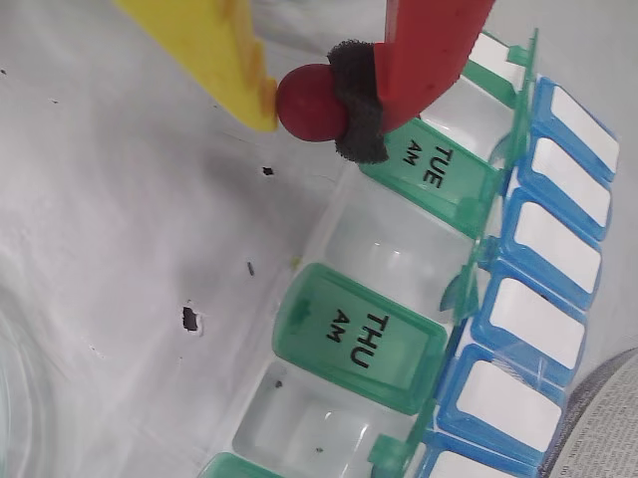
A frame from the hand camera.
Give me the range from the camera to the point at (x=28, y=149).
I'd estimate 139 mm.

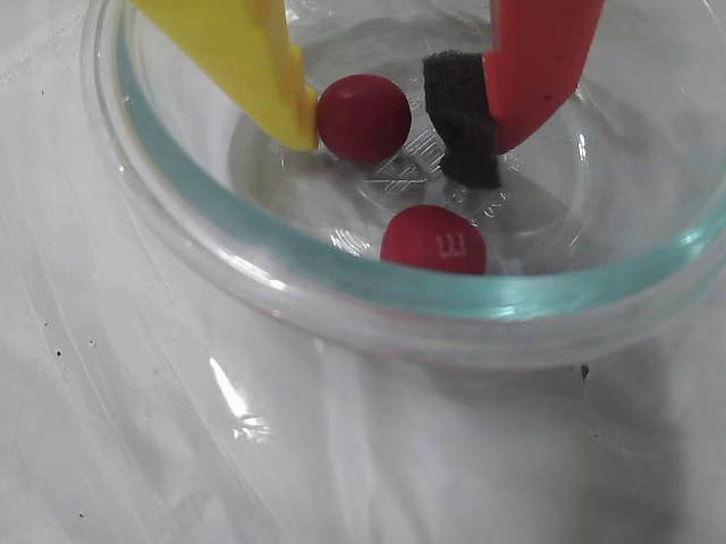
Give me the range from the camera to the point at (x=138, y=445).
I'd estimate 101 mm.

